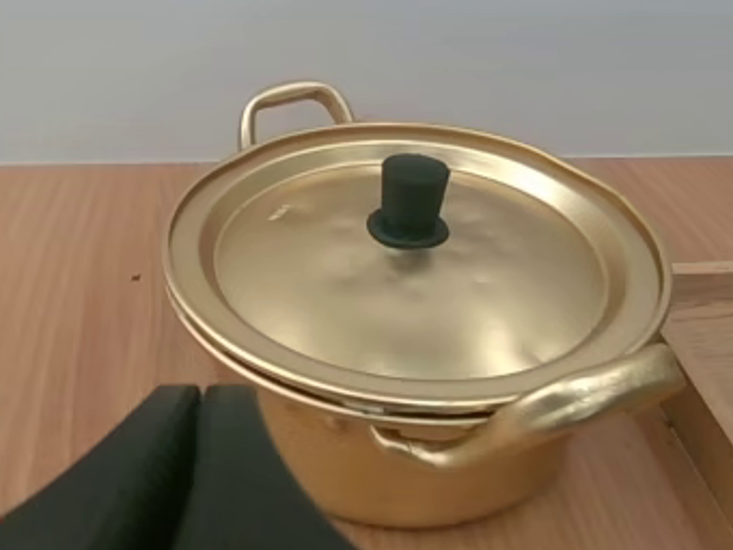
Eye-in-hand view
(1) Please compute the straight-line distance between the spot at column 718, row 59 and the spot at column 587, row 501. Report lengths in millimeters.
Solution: About 306 millimeters.
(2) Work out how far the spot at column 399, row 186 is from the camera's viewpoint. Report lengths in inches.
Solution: About 11 inches.
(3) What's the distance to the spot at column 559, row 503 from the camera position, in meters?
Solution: About 0.30 meters.
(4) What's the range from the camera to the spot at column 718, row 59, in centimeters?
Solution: About 49 centimeters.
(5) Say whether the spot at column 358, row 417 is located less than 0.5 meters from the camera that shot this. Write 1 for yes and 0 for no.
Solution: 1
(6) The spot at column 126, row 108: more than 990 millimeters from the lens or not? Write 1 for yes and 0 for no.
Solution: 0
